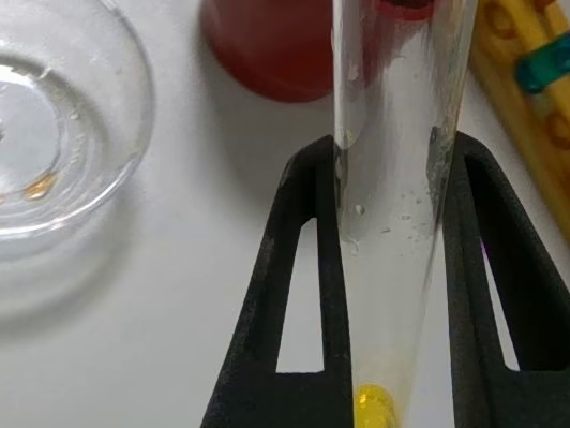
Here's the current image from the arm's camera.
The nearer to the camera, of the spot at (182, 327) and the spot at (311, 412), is the spot at (311, 412).
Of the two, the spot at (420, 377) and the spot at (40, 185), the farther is the spot at (420, 377).
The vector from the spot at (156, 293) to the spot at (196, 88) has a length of 3.2 inches.
